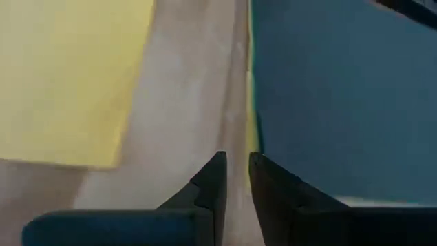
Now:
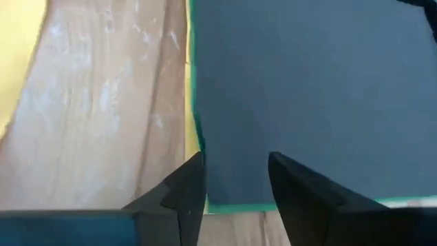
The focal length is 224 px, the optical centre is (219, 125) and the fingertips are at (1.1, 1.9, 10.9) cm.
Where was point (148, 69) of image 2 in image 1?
[222, 73]
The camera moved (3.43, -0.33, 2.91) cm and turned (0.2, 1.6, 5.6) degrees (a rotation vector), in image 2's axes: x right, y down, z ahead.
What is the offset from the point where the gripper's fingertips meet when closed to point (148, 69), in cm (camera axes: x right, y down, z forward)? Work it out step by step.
Match in image 1: (222, 73)
Lens distortion: small
Corrected for the turn = (222, 73) rotated by (-0.2, -1.6, -5.6) degrees = (211, 74)
Shift in x = 211 - 148 = 63 px
Pixels from centre = 211 - 219 = -8 px
Depth = (focal length * move right - pixels from centre * move ahead) / shift = (224 * 3.43 - (-8) * 2.91) / 63 = (768.32 - (-23.28)) / 63 = 791.6 / 63 = 12.6 cm
Right of the camera = (x - centre x) * depth / focal length = (148 - 219) * 12.6 / 224 = -4.0 cm
Down from the camera = (y - centre y) * depth / focal length = (69 - 125) * 12.6 / 224 = -3.1 cm
Offset = (right, down, depth) - fingertips = (-4.0, -3.1, 12.6) - (1.1, 1.9, 10.9) = (-5.1, -5.0, 1.7) cm
Between the fingers? no
